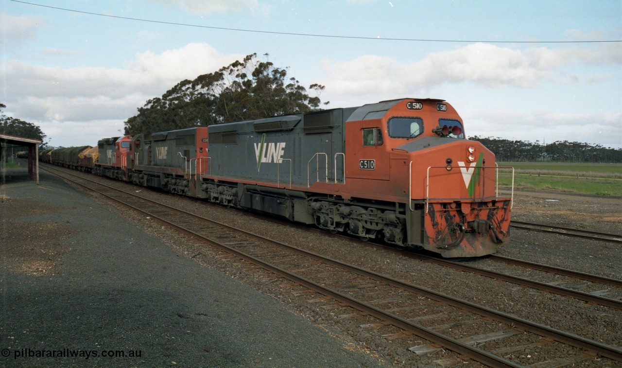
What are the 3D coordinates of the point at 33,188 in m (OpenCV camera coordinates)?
(-12.74, 0.20, 19.97)

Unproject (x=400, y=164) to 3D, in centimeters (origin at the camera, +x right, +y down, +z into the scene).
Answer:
(184, -40, 900)

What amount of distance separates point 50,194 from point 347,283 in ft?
51.9

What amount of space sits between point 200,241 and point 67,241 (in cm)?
301

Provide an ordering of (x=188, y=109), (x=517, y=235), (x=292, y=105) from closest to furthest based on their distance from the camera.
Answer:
(x=517, y=235)
(x=292, y=105)
(x=188, y=109)

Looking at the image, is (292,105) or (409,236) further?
(292,105)

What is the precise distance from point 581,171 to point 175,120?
198 ft

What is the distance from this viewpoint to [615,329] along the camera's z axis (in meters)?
5.65

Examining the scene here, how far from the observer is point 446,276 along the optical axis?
807cm

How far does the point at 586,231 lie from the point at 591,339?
29.8ft

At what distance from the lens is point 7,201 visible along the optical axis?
15.4 metres

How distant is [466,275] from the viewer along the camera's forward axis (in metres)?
8.17

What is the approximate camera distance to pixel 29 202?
15250mm

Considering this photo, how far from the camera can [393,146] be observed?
30.7 feet

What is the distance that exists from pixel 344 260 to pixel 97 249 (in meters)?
5.27

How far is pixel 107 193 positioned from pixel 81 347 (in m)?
21.1

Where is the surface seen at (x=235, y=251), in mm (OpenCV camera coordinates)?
(-1692, 1512, 9750)

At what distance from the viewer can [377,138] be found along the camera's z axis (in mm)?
9602

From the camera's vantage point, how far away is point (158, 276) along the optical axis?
24.7 feet

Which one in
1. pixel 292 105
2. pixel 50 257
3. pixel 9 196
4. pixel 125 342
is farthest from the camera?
pixel 292 105

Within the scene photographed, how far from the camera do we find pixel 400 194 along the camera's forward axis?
9.05 m

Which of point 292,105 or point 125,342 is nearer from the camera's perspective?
point 125,342

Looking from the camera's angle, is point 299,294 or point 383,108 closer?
point 299,294
